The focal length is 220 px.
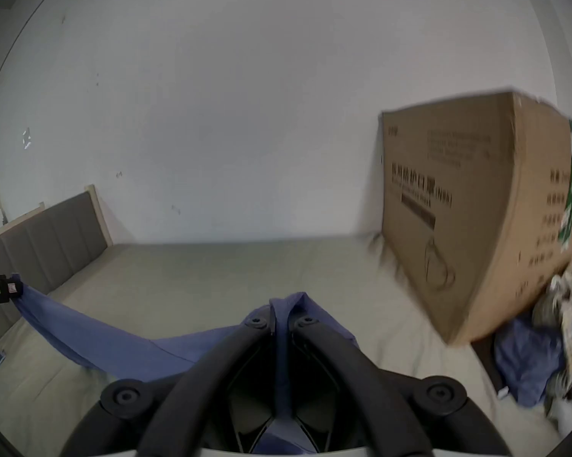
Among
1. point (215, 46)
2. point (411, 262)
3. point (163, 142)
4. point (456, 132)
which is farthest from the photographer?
point (163, 142)

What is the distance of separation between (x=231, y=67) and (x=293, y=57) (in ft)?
0.799

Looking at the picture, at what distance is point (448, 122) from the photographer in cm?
31.2

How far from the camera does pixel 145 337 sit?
0.446m

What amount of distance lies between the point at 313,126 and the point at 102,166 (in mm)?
1131

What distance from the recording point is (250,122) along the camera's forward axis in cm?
75.6

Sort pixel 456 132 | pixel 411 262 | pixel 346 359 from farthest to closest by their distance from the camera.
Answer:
pixel 411 262
pixel 456 132
pixel 346 359

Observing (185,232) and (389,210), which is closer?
(389,210)

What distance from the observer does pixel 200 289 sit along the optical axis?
638 mm

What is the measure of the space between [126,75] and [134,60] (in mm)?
85

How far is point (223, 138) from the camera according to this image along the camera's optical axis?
2.595ft

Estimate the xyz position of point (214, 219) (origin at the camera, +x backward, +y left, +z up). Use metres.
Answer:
(-0.939, 0.323, 0.039)

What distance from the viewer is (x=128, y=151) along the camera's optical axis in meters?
0.836

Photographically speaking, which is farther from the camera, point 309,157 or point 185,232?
point 185,232

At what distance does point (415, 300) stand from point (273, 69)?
89.4cm

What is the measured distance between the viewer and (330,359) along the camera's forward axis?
64mm

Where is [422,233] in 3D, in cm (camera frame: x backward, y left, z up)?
(-50.2, -36.0, -1.7)

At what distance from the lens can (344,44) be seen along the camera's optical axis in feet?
1.939

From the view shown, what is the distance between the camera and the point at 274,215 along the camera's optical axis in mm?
908

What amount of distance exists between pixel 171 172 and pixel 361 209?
85.0 centimetres

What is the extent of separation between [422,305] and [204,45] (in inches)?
46.23

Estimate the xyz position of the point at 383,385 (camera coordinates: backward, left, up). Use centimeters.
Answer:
(-4.8, -2.8, -4.5)

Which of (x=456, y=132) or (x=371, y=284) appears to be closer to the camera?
(x=456, y=132)
